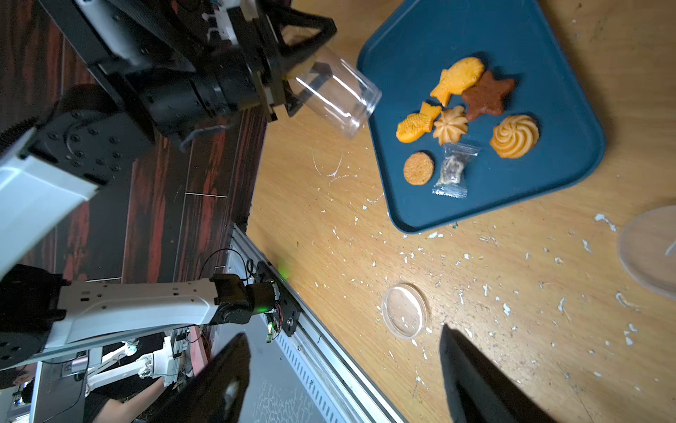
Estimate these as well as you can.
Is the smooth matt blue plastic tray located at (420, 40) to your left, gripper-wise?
No
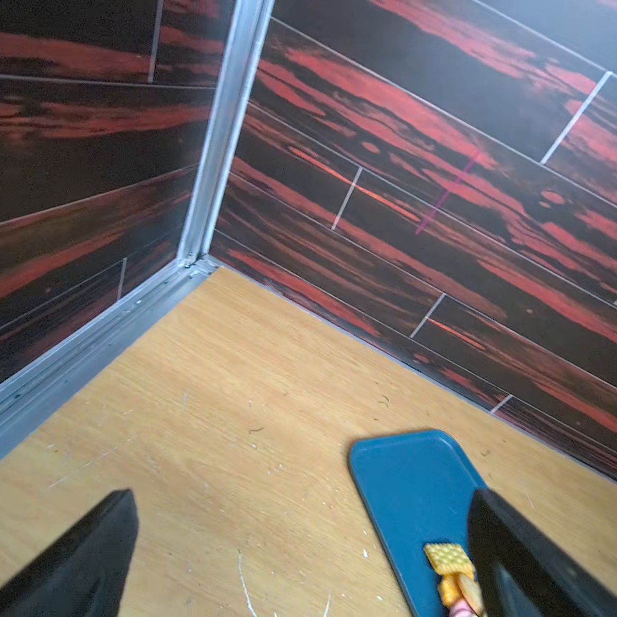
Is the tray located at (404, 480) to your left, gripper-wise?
No
